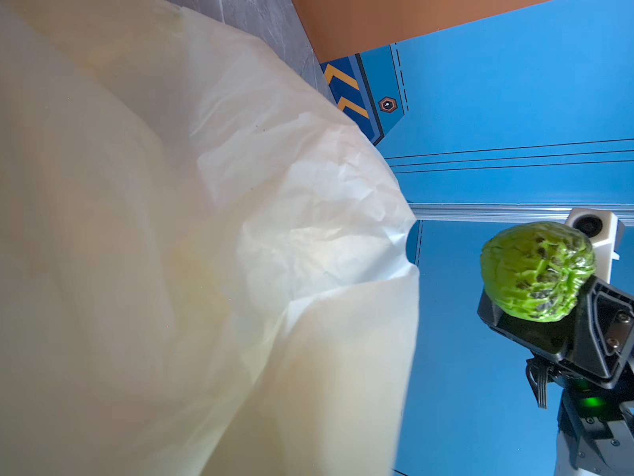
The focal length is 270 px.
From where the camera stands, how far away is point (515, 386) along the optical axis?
69.0 centimetres

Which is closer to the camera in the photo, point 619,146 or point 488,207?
point 619,146

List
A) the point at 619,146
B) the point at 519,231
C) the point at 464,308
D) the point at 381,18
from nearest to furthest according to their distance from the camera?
the point at 519,231 < the point at 381,18 < the point at 619,146 < the point at 464,308

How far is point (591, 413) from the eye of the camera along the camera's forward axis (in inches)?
9.92

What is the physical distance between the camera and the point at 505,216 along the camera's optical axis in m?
0.843

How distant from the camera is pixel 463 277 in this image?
84.6cm

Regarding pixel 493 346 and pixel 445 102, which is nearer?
pixel 445 102

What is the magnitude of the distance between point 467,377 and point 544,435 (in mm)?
190

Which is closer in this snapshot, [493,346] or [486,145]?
[486,145]

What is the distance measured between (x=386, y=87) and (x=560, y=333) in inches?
21.80

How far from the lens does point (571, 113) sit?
0.526m

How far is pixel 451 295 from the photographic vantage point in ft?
2.760

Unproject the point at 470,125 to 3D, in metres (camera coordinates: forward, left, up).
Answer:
(0.622, -0.372, 0.254)

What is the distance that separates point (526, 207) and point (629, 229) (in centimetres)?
24.5

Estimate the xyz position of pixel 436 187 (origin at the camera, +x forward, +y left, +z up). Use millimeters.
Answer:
(862, -398, 159)

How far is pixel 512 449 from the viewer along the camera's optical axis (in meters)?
0.648

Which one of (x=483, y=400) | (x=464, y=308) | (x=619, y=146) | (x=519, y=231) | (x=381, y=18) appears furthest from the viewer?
(x=464, y=308)

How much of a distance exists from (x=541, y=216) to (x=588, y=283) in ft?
2.647

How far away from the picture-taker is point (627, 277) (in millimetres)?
667

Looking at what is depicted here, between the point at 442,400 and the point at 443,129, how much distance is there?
27.52 inches

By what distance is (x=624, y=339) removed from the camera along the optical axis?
0.642ft

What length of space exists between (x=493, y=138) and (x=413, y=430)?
77.2cm

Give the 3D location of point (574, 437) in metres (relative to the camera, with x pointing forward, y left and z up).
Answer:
(0.265, -0.268, -0.194)
